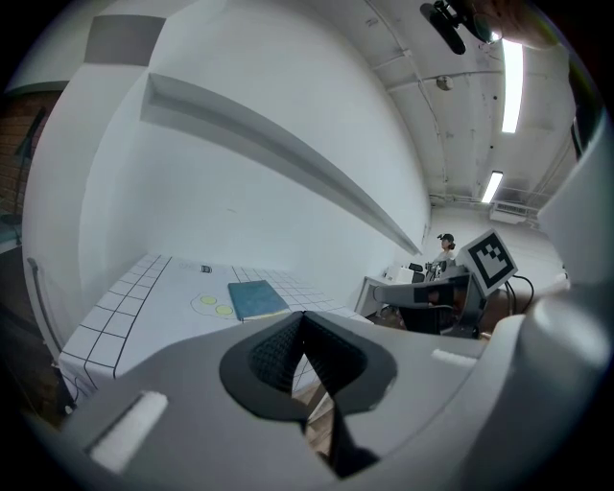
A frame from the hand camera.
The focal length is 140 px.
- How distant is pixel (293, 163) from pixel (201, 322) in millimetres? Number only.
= 851
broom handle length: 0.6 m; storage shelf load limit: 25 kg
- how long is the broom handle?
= 0.6 m
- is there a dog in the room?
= no, no dog in view
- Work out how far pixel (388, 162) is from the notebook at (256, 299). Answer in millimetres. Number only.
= 1621
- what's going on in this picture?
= a gripper with dark fingertips is held over a white table with black grid lines and a flat teal item on it, in a white-walled room with a person in the background.
